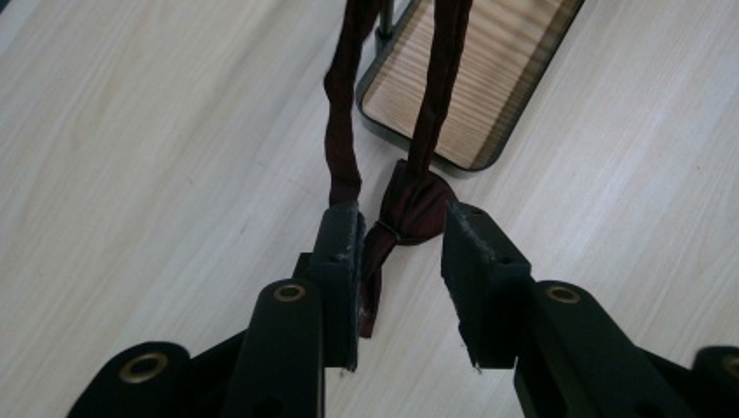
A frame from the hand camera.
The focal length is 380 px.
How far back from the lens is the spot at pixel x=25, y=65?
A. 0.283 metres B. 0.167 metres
A.

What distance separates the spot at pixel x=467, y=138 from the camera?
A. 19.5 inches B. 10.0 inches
B.

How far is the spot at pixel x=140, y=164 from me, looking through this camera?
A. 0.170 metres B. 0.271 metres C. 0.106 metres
B.

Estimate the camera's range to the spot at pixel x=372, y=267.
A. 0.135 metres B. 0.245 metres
B.

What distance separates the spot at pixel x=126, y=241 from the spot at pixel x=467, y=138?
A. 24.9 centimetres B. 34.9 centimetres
A.

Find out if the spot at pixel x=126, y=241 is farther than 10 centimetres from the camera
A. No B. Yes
B.

